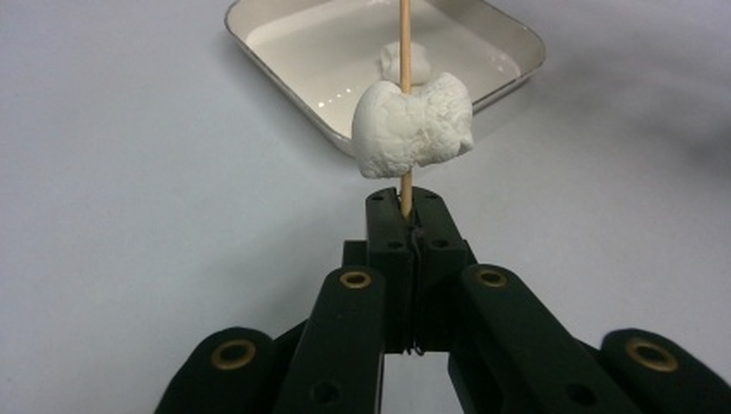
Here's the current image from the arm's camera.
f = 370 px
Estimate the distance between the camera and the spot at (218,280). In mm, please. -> 147
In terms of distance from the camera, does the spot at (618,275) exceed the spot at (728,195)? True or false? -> False.
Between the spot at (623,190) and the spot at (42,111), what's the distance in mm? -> 299
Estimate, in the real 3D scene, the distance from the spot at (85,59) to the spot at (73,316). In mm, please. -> 159
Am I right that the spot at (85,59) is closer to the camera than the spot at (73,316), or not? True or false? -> False.
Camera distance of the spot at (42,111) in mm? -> 190
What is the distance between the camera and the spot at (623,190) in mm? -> 187
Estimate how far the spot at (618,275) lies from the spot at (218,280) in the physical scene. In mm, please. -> 168
